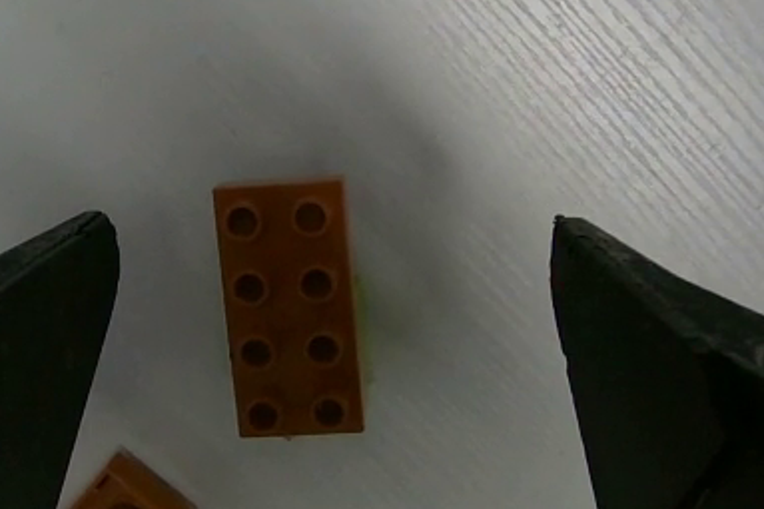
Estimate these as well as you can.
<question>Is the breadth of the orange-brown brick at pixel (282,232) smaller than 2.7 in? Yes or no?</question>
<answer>yes</answer>
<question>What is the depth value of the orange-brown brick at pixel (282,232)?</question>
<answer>Around 185 mm.</answer>
